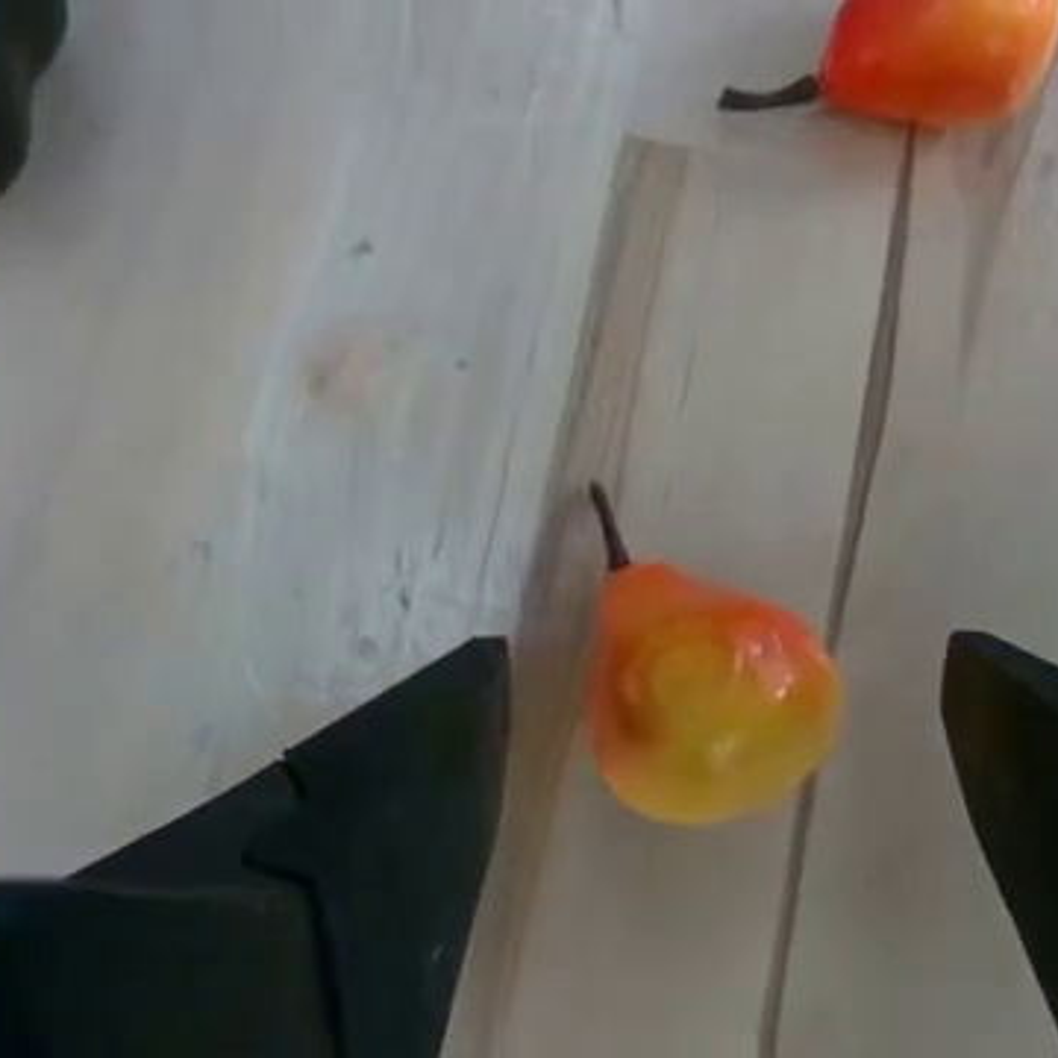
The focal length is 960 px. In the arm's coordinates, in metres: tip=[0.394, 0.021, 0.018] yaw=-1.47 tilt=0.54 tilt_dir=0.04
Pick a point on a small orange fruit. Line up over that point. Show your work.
Small orange fruit: at (709, 697)
Spot straight below the gripper: (749, 687)
Gap right in the picture ≈ -0.005 m
Gap up in the picture ≈ -0.001 m
Picture right, in the arm's axes = (cos(yaw), sin(yaw)) = (cos(-1.47), sin(-1.47)) = (0.101, -0.995)
Picture up, in the arm's axes = (-sin(yaw), cos(yaw)) = (0.995, 0.101)
Move = gap right × picture right + gap up × picture up = -0.005 × (0.101, -0.995) + (-0.001) × (0.995, 0.101) = (-0.002, 0.005) m
Target = tip + move = (0.394, 0.021) + (-0.002, 0.005) = (0.392, 0.026) m
Distance to move = √((-0.002)² + 0.005²) = 0.005 m
Lined up already (within 0.02 m)? 0.005 < 0.02, so yes
